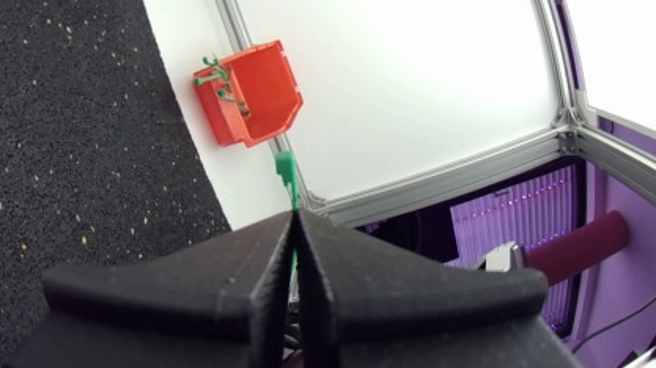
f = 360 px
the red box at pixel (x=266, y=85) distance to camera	707 mm
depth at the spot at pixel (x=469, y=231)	2829 mm
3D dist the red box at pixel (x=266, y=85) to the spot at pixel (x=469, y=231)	2574 mm
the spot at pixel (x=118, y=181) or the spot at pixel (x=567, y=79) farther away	the spot at pixel (x=567, y=79)
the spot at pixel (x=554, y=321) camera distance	3183 mm
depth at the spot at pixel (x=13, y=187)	188 mm
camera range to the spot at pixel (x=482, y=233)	2824 mm
